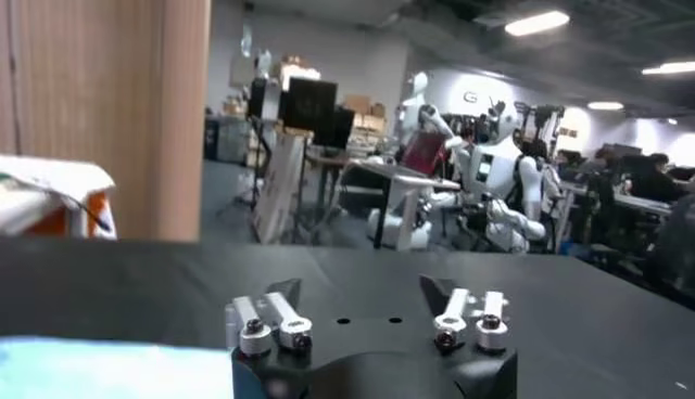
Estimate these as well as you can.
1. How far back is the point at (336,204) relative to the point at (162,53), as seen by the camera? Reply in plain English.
266 centimetres more distance.
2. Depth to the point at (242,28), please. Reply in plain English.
It's about 647 centimetres away.
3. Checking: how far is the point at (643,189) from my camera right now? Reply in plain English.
Roughly 355 centimetres.
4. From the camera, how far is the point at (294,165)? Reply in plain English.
247 centimetres from the camera.
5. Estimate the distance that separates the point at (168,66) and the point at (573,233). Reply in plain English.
Close to 335 centimetres.
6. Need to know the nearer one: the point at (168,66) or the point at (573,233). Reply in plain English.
It looks like the point at (168,66) is nearer.
